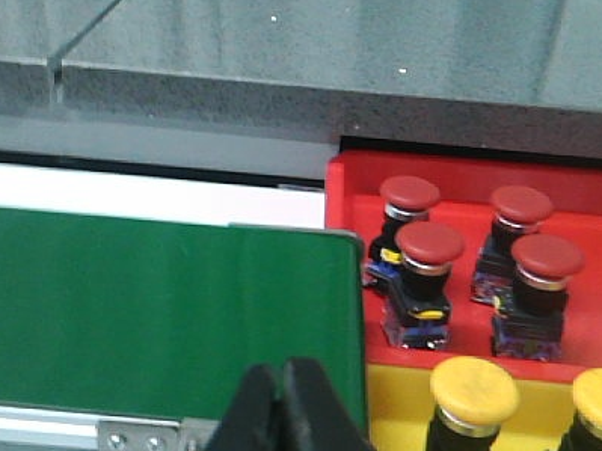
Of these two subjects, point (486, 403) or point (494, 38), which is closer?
point (486, 403)

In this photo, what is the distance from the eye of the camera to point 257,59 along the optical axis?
1.962 feet

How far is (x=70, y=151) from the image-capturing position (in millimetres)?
613

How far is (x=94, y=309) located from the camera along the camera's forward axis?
0.356 metres

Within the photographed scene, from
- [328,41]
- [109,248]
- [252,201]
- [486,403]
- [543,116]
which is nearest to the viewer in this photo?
[486,403]

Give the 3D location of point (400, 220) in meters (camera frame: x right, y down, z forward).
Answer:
(0.062, -0.003, 0.464)

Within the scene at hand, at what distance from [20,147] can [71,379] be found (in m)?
0.354

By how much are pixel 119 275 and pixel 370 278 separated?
7.26 inches

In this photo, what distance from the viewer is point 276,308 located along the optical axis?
0.369 m

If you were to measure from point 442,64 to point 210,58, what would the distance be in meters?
0.194

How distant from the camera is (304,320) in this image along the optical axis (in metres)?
0.363

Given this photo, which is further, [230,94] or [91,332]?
[230,94]

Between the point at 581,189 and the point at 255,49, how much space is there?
0.940ft

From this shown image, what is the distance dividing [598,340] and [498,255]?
0.081 metres

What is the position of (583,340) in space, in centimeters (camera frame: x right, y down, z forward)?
(17.7, 7.2, 47.6)

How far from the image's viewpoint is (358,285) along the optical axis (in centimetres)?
39.6

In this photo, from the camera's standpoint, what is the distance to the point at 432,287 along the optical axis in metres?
0.424

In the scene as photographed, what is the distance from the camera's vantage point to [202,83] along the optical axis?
562 millimetres

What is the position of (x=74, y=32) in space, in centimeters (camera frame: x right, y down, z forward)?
(-19.1, -16.3, 62.3)

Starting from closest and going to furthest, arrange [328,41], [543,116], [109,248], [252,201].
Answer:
[109,248] < [543,116] < [252,201] < [328,41]

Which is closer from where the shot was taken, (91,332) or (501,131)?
(91,332)

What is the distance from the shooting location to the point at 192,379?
32.2 centimetres

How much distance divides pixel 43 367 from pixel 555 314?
275 mm
